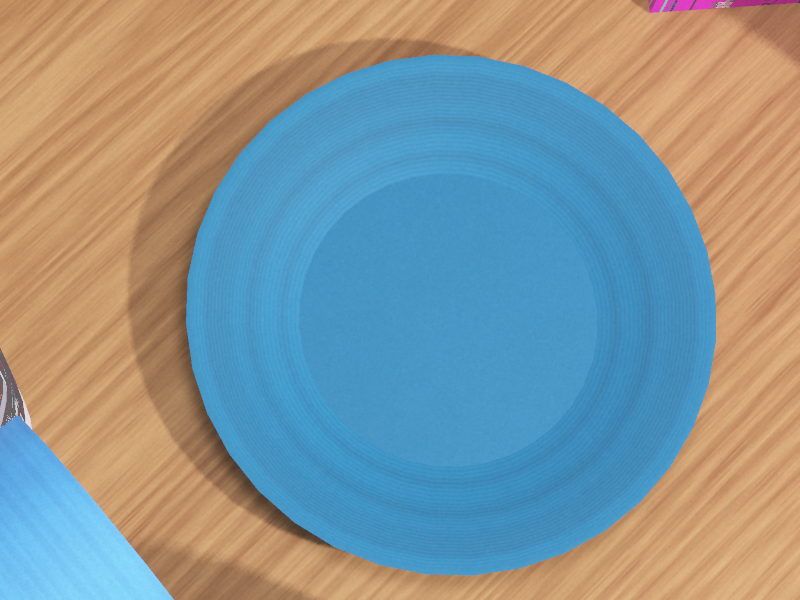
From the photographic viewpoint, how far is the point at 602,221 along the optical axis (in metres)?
1.026

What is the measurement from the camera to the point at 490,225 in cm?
102.7

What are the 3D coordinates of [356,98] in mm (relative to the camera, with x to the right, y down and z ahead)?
(-18, -85, 1019)

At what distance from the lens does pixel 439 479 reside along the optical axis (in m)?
1.000

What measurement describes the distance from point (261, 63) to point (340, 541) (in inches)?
8.34

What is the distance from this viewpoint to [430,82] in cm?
102.3

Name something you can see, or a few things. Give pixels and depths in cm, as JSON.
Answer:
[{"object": "plate", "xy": [451, 315], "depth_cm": 101.8}]

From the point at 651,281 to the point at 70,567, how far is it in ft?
1.331

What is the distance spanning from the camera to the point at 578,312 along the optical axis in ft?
3.352

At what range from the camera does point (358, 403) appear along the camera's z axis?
39.63 inches

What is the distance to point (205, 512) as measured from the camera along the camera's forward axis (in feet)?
3.269

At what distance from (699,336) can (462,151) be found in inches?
5.02

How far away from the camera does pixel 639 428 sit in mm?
1001

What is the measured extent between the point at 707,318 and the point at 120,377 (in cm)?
24.5

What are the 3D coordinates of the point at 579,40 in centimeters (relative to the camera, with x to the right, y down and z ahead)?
(7.8, -11.3, 105.2)
